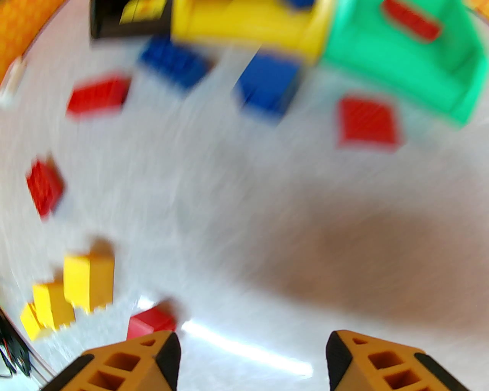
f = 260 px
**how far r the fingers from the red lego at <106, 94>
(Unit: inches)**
That's about 8.5 in.

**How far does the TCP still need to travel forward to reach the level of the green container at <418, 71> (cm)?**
Estimated 9.5 cm.

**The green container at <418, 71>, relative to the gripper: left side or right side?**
right

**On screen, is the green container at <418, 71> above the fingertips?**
Yes.

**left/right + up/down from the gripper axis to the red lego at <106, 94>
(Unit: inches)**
Move the gripper 5.0 in left and 3.6 in up.

